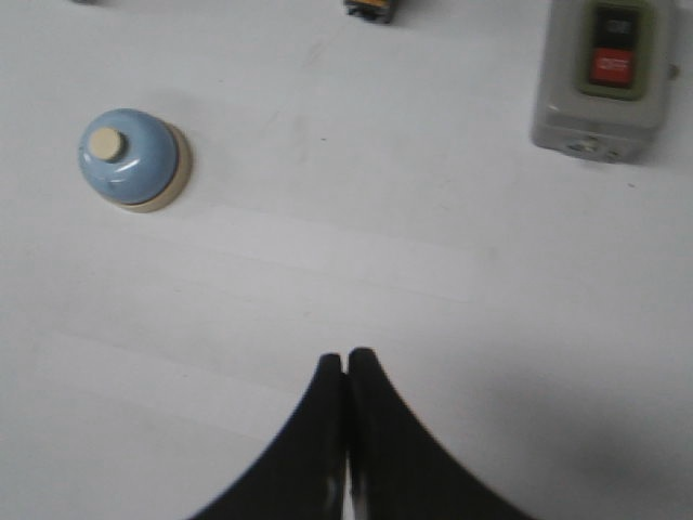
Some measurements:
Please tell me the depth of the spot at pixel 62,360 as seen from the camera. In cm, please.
33.3cm.
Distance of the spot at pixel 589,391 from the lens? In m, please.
0.296m.
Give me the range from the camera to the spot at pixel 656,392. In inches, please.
11.5in.
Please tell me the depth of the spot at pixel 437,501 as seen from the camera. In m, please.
0.063m.
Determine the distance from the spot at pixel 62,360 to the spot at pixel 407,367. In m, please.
0.212m.
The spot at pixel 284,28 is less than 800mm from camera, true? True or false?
True.
